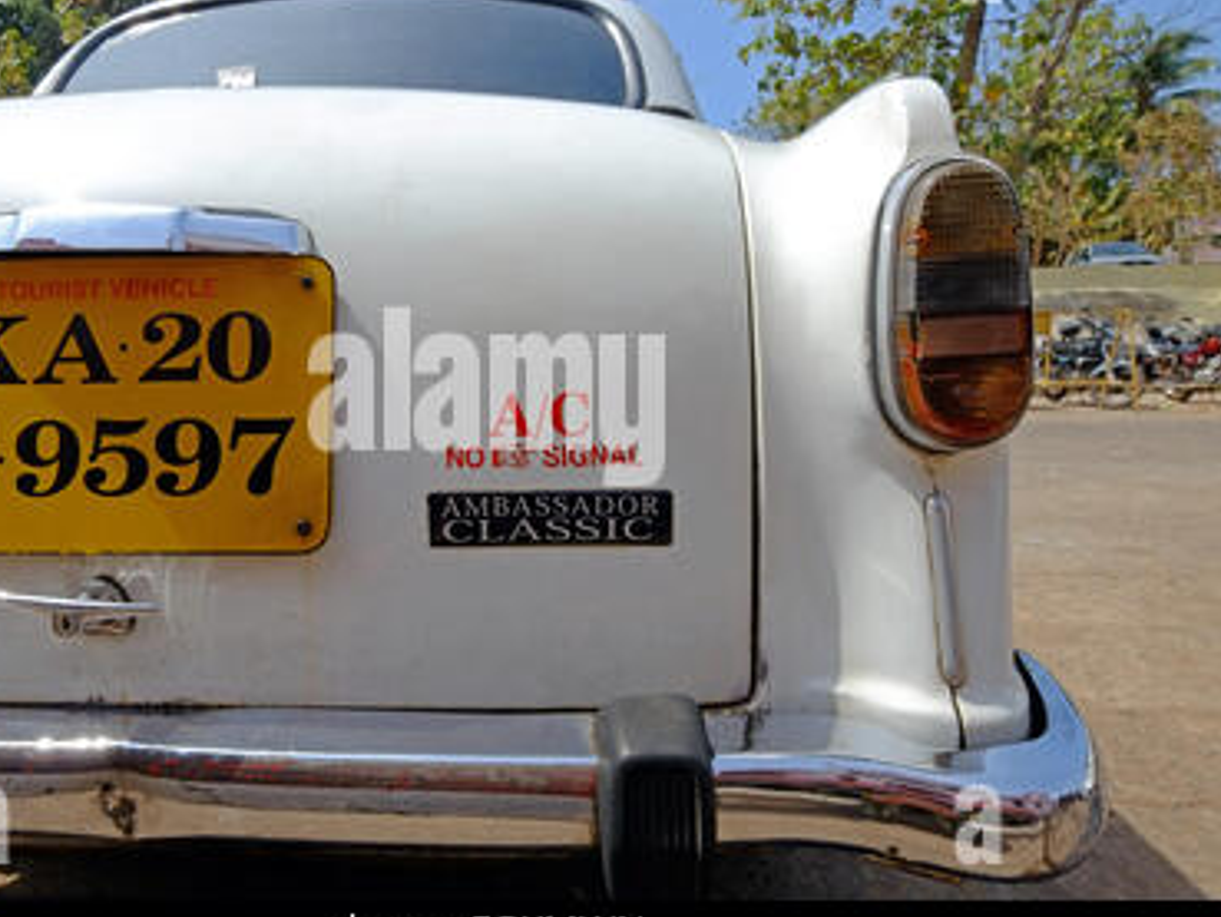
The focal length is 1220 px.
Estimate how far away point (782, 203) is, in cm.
94.2
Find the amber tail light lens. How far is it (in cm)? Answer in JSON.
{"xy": [954, 306], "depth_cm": 88.6}
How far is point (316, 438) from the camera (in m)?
0.907
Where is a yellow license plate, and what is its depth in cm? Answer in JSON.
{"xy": [104, 405], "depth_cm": 90.7}
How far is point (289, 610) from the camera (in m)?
0.909
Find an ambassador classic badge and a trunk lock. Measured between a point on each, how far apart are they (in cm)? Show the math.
Ambassador classic badge: at (550, 518), depth ≈ 90.6 cm
Trunk lock: at (87, 607), depth ≈ 88.9 cm
Offset in the image plane ≈ 34.5 cm
Depth offset = 90.6 − 88.9 = 1.7 cm
Straight-line distance = √(offset in the image plane² + depth offset²) = √(34.5² + 1.7²) = 34.5 cm
